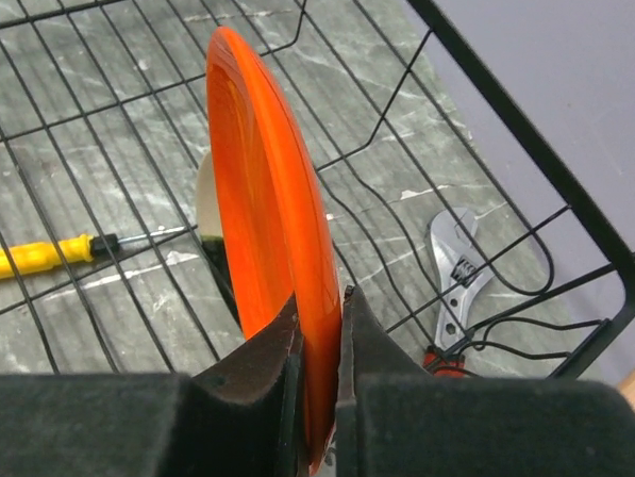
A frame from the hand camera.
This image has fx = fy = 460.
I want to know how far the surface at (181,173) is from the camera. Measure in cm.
36.6cm.

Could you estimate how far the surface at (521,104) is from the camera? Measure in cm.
37.5cm.

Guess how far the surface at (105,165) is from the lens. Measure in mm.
359mm.

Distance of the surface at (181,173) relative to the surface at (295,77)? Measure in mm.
141mm.

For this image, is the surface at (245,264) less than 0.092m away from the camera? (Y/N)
N.

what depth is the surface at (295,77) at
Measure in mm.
423mm.

